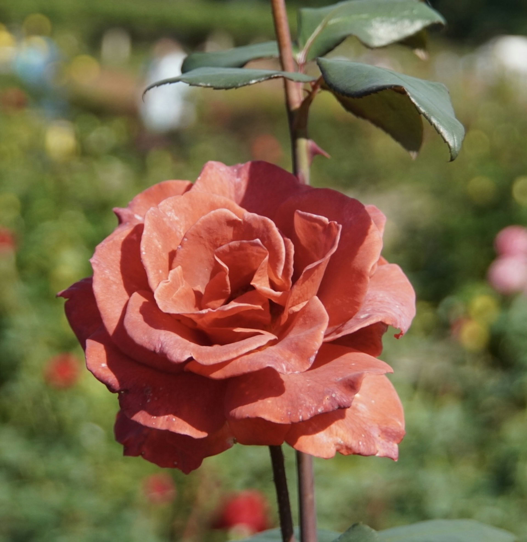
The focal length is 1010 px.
Q: What's the grasp width for the rose bloom seen at 243,318 (millimetres)? Roughly is fine.
A: 108
Q: Guess how far the rose bloom seen at 243,318 is from the lens. Answer in millimetres. Roughly is fine.
A: 316
Q: So how long's the outer rose petal seen at 301,387 (millimetres)? Roughly is fine.
A: 49
Q: Give me the range from the camera to the green leaf seen at 229,77. Answer in millimetres. Roughly is fine.
A: 318
